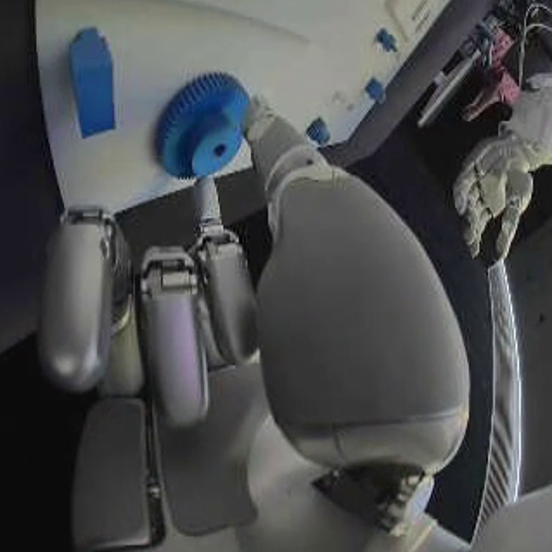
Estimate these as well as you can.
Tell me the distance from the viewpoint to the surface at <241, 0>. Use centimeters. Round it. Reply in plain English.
It's roughly 7 centimetres from the lens.
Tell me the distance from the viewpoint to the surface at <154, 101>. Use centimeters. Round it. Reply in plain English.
It's roughly 9 centimetres from the lens.
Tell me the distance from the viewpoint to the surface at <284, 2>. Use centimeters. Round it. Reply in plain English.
It's roughly 8 centimetres from the lens.
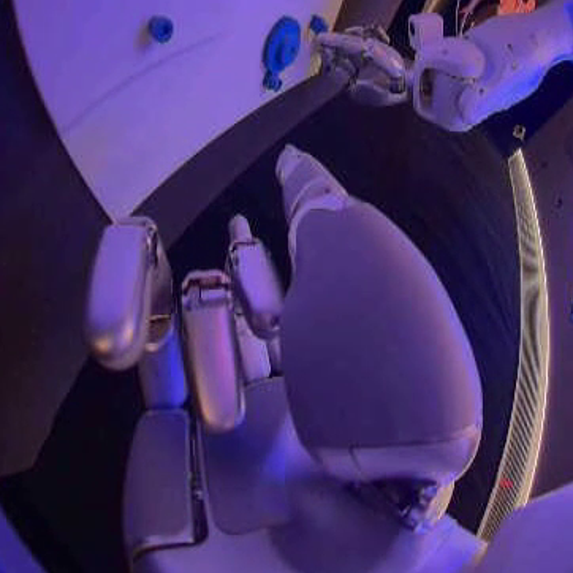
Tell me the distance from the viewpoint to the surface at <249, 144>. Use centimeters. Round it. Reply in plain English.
It's roughly 33 centimetres from the lens.
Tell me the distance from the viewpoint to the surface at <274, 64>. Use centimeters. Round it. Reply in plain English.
It's roughly 20 centimetres from the lens.
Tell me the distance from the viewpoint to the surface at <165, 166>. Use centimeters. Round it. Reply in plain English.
It's roughly 19 centimetres from the lens.
